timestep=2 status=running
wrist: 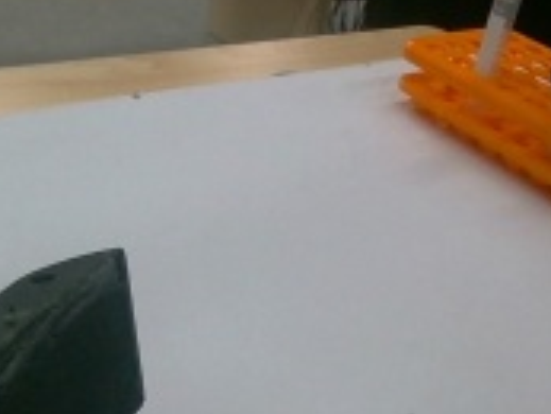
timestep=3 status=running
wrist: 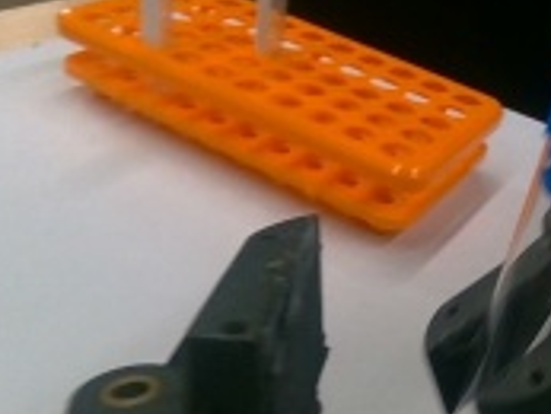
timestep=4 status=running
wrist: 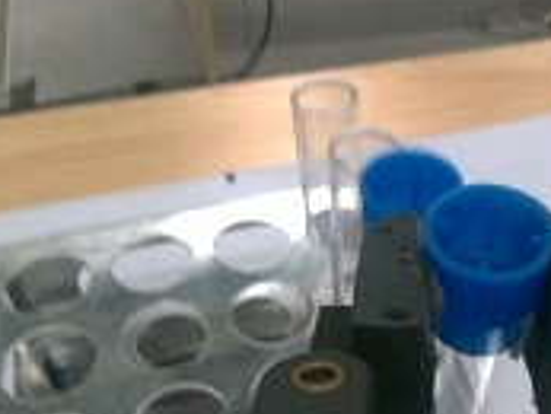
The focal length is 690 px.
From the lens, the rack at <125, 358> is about 150 millimetres away.
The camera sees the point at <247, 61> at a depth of 1686 millimetres.
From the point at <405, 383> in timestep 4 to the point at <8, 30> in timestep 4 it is 1957 millimetres.
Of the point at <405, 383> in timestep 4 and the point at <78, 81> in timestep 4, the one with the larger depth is the point at <78, 81> in timestep 4.
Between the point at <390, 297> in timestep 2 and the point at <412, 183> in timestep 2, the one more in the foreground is the point at <390, 297> in timestep 2.
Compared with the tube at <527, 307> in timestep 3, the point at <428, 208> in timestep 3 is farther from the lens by 246 millimetres.
